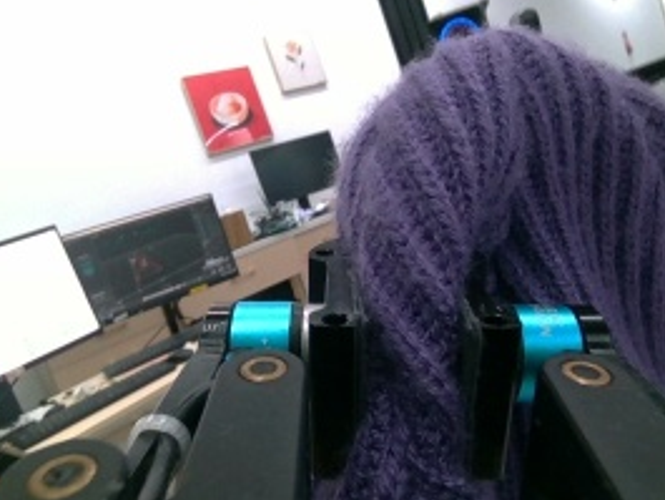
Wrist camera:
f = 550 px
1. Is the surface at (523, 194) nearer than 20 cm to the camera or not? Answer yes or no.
Yes.
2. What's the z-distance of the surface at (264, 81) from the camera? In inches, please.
146.0 in.
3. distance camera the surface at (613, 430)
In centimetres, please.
6.2 cm.
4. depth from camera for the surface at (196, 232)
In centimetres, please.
199.7 cm.
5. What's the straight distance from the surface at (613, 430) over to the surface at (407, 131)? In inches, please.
2.5 in.
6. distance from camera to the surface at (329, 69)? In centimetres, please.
400.7 cm.
